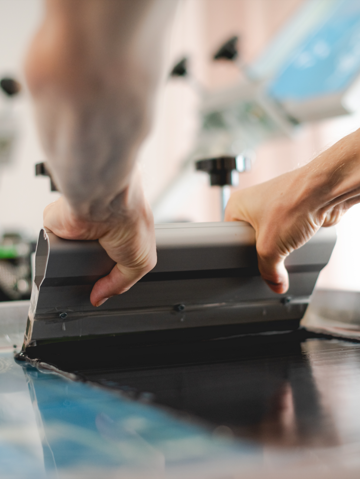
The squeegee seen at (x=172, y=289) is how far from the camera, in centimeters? around 81.2 cm
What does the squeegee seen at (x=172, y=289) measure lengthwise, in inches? around 13.4 in
